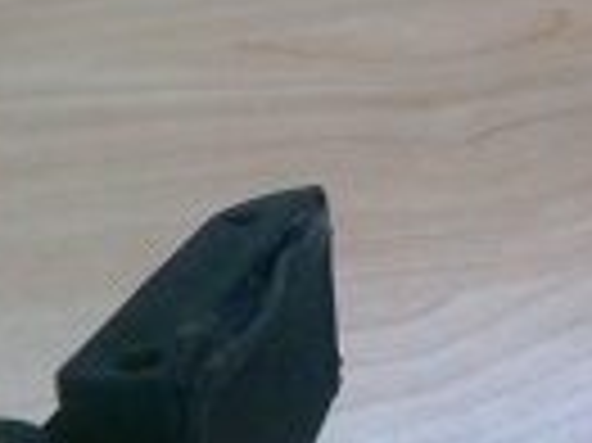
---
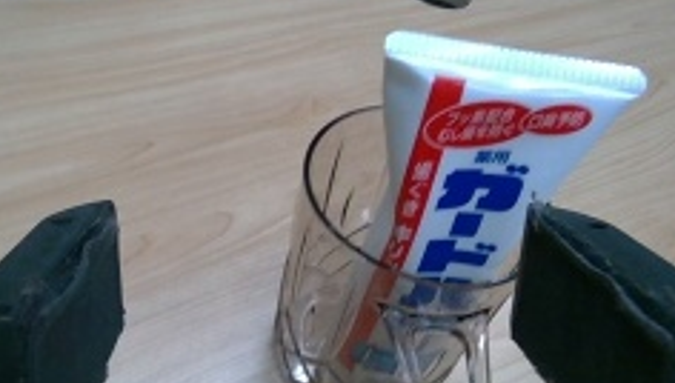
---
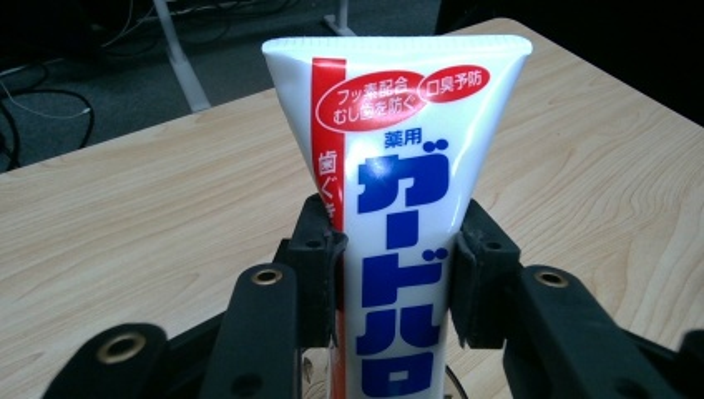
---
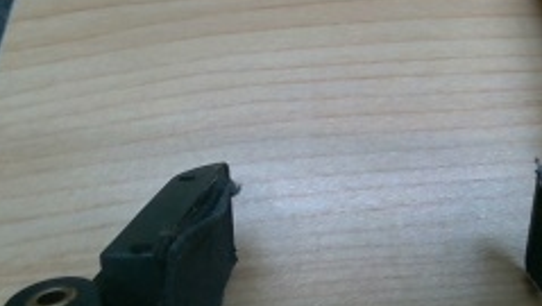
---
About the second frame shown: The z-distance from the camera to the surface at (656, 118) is 17 inches.
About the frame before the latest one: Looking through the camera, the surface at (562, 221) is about 12 inches away.
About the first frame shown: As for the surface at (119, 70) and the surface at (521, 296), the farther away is the surface at (119, 70).
